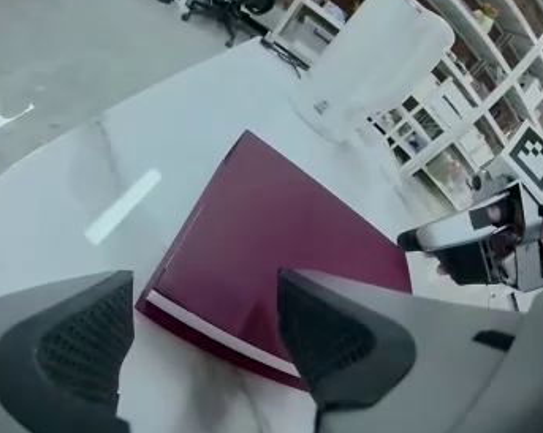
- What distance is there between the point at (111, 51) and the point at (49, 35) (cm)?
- 32.0 centimeters
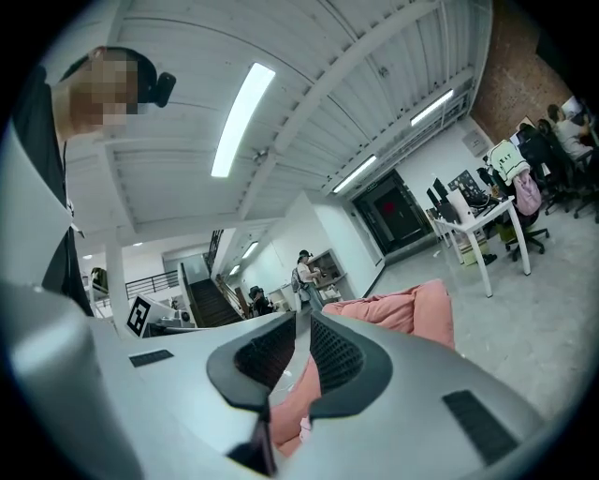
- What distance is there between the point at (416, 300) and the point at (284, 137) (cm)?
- 225.3 centimeters
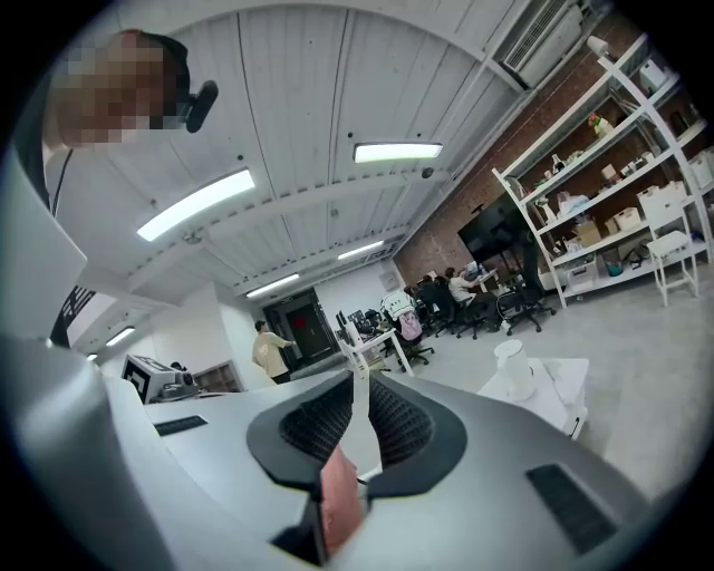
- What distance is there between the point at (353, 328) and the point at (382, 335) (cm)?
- 39.8 centimeters
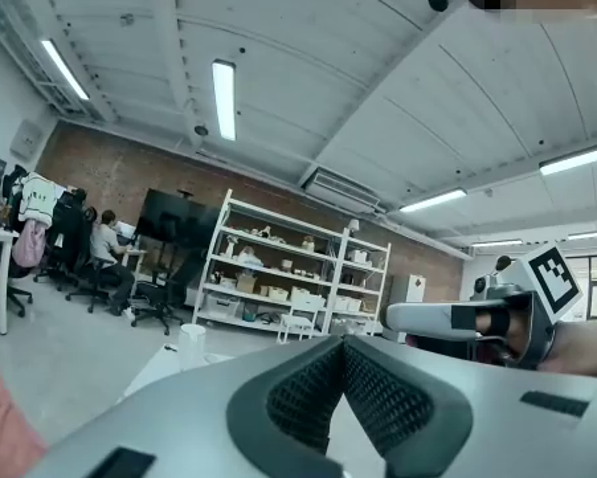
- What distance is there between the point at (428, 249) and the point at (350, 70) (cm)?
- 503.7 centimeters
